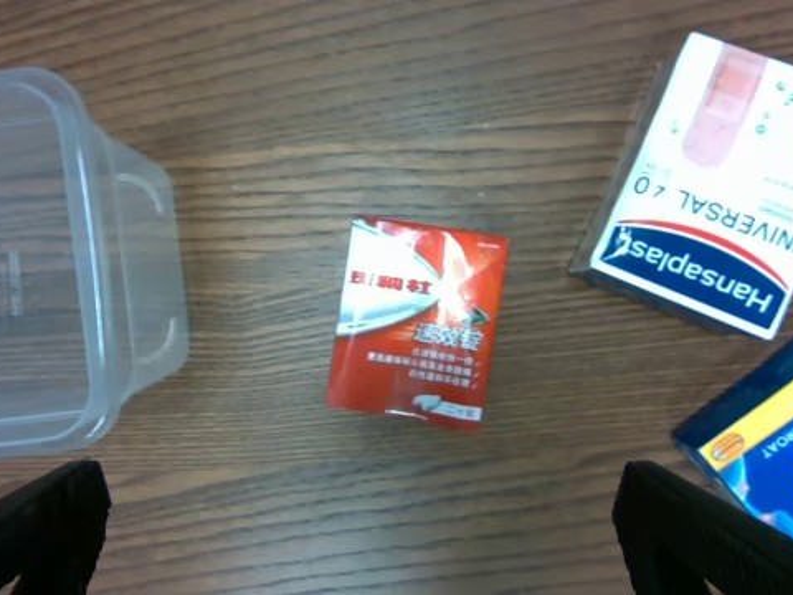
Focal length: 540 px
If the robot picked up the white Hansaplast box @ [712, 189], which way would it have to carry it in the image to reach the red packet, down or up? Down.
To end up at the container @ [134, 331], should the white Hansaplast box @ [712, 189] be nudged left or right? Left.
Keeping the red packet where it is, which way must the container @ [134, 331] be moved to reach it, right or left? Right.
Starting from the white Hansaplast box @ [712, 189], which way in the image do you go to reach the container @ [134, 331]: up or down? Down.
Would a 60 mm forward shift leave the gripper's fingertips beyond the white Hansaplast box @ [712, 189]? No.
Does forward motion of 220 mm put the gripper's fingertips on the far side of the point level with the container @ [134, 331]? Yes.
